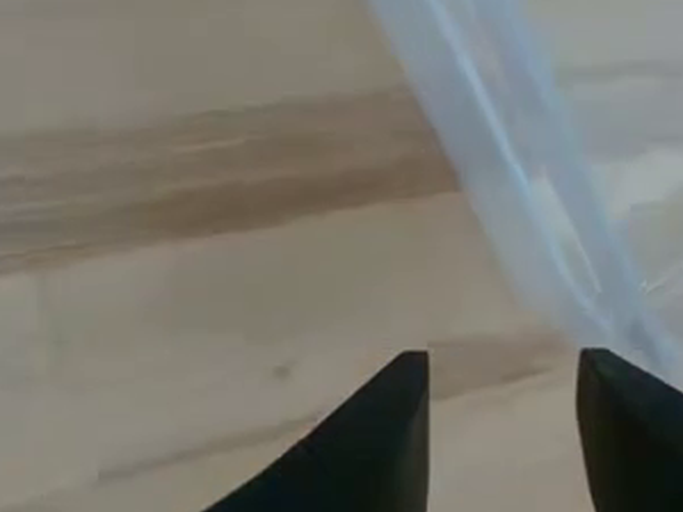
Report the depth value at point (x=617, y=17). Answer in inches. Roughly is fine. 7 in
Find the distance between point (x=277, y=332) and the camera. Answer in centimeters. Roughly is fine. 17 cm
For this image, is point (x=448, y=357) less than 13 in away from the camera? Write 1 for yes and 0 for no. 1
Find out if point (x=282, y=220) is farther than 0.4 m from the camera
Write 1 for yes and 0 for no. 0
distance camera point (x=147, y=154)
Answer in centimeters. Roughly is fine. 16 cm
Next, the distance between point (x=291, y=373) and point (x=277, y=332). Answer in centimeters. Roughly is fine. 1 cm
